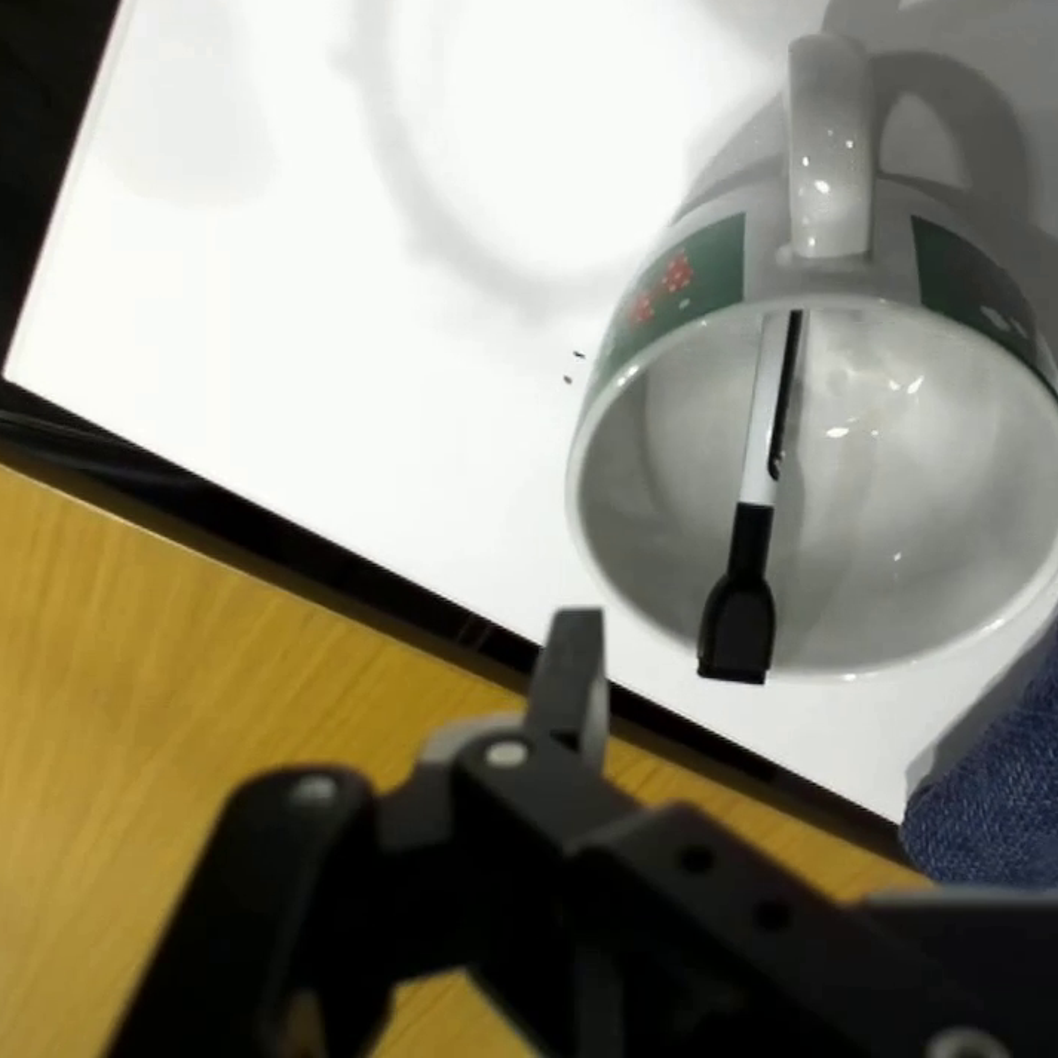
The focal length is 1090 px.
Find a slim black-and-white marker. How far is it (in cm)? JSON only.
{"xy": [736, 618], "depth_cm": 28.5}
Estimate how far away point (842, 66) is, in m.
0.216
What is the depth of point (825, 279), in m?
0.219
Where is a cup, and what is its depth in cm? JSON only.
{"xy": [928, 454], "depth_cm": 31.6}
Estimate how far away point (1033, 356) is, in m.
0.233
